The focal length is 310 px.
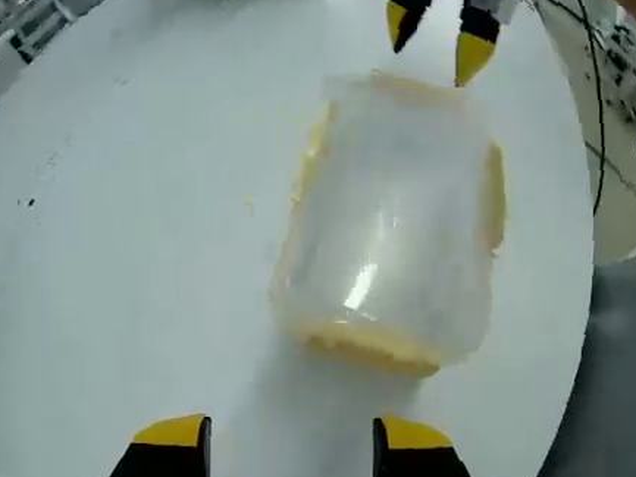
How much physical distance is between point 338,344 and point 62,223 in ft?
0.99

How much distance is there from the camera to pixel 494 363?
187 mm

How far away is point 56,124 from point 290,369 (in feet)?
1.58

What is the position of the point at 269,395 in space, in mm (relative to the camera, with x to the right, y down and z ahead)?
(-31, 103, 184)

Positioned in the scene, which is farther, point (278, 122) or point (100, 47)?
point (100, 47)

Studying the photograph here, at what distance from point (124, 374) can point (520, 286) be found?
320 mm

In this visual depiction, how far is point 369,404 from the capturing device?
0.592 feet

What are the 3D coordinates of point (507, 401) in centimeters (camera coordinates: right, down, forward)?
(14.4, 11.4, 17.5)

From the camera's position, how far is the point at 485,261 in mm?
219

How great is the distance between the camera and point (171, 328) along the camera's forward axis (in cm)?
20.3

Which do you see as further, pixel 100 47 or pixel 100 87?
pixel 100 47

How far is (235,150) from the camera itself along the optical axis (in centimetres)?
26.6

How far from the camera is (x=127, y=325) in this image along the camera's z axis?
0.668ft

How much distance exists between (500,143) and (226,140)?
0.27 m

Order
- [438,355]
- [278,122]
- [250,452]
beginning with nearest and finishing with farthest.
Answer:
[250,452] < [438,355] < [278,122]

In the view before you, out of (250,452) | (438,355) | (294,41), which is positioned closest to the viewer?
(250,452)

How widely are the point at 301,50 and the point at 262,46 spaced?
0.05 m

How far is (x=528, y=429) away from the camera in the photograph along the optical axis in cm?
16.4

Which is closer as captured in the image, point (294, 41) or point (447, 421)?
point (447, 421)

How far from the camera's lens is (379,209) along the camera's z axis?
238 millimetres

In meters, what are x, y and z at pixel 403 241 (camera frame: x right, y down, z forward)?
(0.064, 0.001, 0.227)

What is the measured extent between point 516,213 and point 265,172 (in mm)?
223

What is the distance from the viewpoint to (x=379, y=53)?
1.065 ft
